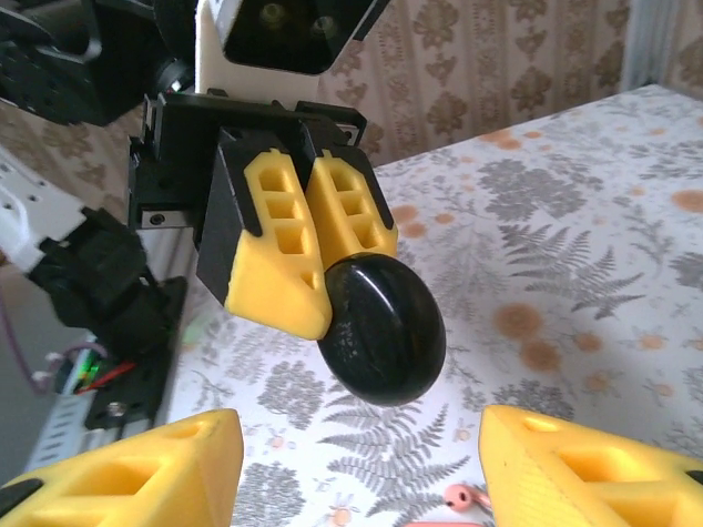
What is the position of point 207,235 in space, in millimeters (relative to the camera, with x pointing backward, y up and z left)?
(-160, 10, 53)

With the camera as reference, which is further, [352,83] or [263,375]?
[352,83]

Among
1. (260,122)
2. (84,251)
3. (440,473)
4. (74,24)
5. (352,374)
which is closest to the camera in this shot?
(352,374)

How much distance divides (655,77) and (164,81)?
0.770 m

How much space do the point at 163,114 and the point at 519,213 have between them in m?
0.422

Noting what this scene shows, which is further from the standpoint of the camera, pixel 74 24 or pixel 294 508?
pixel 294 508

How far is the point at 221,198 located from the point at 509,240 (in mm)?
374

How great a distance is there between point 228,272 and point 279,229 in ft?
0.077

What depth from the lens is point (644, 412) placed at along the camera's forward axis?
0.943 feet

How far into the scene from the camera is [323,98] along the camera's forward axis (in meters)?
0.659

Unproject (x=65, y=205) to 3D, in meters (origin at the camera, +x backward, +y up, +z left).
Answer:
(-0.370, 0.049, 0.245)

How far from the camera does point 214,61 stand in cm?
15.9

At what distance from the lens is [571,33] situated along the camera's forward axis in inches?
25.79

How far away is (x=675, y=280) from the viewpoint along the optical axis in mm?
362

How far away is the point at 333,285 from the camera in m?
0.135

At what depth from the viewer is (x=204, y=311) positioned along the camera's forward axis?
0.494m

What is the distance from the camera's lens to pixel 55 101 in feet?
0.730

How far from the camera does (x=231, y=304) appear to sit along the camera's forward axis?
0.482 ft

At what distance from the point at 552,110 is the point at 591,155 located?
8.92 inches

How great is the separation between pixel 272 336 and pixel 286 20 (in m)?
0.339

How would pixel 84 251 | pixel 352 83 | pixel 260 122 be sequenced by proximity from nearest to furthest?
pixel 260 122 < pixel 84 251 < pixel 352 83

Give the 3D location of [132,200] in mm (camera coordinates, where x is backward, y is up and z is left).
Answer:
(-168, 25, 85)

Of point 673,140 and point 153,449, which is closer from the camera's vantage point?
point 153,449
